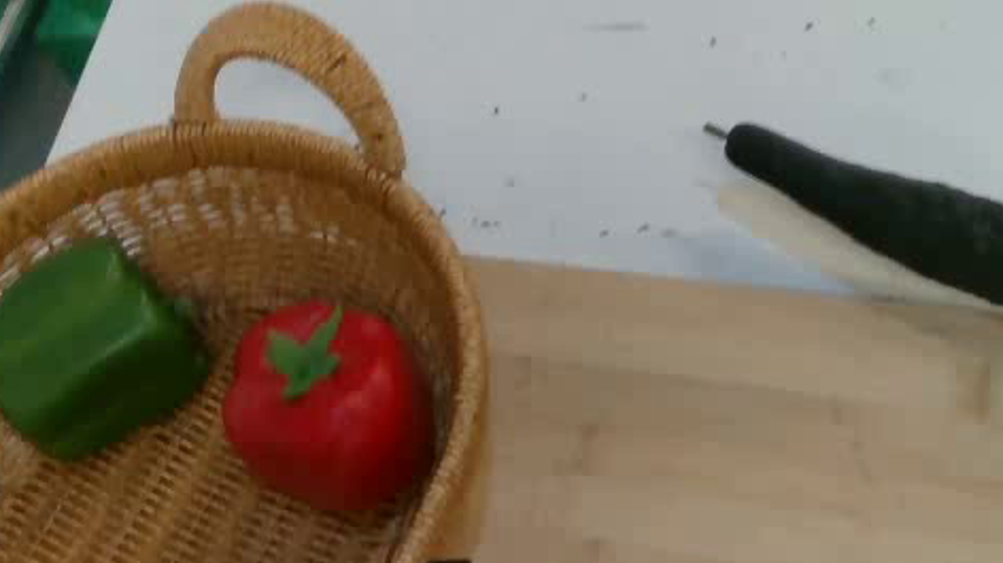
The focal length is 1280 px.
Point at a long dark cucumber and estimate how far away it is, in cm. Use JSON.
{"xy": [984, 236], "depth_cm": 47.9}
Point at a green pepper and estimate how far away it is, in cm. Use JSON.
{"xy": [86, 349], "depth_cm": 51.0}
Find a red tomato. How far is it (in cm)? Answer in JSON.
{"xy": [328, 406], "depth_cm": 47.2}
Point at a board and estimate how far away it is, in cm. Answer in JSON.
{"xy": [746, 479], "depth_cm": 49.4}
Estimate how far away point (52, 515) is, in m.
0.550
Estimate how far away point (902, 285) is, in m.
0.537
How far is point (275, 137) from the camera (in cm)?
52.9
